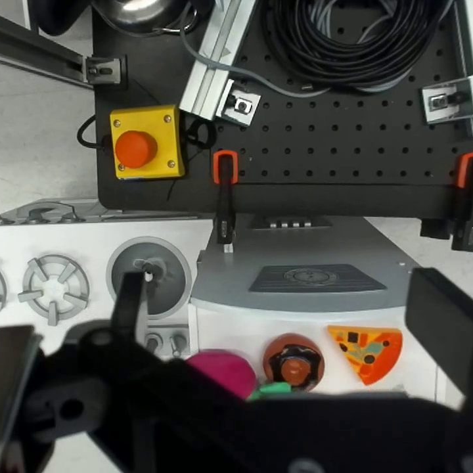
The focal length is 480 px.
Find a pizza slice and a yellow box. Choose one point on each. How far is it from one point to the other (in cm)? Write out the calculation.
Pizza slice: at (366, 351), depth ≈ 47.5 cm
Yellow box: at (169, 134), depth ≈ 52.1 cm
Gap in the image plane ≈ 29.8 cm
Depth gap = 52.1 − 47.5 = 4.6 cm
Total distance = √(gap in the image plane² + depth gap²) = √(29.8² + 4.6²) = 30.2 cm
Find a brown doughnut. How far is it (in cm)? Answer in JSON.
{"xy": [294, 363], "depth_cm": 47.8}
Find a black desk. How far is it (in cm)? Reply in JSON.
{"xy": [337, 198], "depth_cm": 56.4}
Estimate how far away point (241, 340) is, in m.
0.51
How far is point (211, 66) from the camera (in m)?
0.52
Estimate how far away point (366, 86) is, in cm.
50.8
